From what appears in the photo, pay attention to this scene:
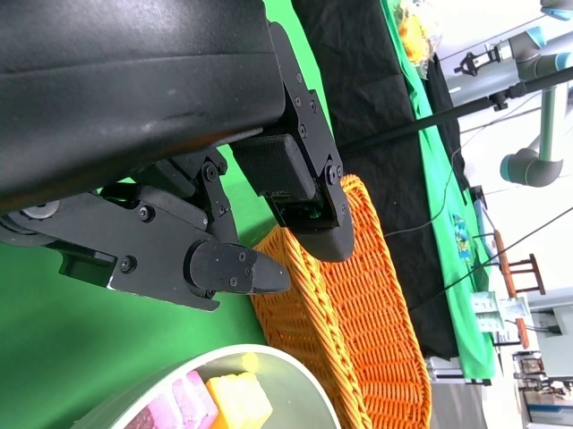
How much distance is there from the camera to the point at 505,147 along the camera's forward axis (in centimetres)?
160.7

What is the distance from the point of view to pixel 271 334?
0.310 meters

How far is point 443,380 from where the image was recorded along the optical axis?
0.916 metres

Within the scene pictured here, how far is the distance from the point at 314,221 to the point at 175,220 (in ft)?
0.234

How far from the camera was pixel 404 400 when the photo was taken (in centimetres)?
40.7

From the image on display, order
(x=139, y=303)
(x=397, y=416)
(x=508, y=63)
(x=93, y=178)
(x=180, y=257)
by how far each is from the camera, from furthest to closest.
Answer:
1. (x=508, y=63)
2. (x=397, y=416)
3. (x=139, y=303)
4. (x=180, y=257)
5. (x=93, y=178)

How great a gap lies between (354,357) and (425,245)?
499 millimetres

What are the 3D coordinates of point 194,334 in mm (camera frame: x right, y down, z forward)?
(-74, 91, 266)

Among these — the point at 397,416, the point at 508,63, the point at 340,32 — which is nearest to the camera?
the point at 397,416

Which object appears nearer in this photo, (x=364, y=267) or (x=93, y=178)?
(x=93, y=178)

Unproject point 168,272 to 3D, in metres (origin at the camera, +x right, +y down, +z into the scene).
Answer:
(-0.034, 0.016, 0.097)

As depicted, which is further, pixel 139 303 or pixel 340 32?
pixel 340 32

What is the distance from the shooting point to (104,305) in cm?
21.6

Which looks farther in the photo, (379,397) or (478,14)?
(478,14)

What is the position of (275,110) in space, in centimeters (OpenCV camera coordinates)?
(-0.4, -2.7, 9.0)

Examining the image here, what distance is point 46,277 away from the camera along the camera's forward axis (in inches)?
7.64

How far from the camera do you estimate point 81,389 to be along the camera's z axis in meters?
0.195

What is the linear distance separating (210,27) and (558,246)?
6.699ft

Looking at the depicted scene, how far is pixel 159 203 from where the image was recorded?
0.094 meters

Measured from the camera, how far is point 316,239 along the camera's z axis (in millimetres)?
161

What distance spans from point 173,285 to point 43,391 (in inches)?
5.67

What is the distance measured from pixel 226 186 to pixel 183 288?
23.7 centimetres

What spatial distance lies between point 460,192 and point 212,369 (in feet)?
3.369
